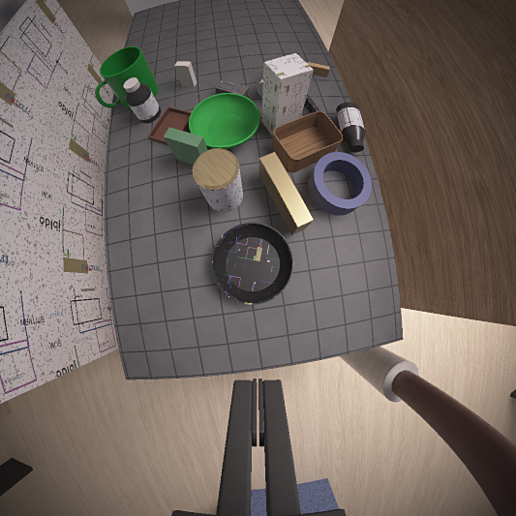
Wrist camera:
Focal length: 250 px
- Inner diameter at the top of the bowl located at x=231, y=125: 0.130m
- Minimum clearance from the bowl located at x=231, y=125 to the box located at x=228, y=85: 0.011m
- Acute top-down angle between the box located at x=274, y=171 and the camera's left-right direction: 64°
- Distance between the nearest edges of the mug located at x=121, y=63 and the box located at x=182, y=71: 0.057m
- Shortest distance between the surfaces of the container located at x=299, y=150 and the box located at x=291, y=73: 0.011m
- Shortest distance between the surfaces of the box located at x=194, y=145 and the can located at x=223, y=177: 0.034m
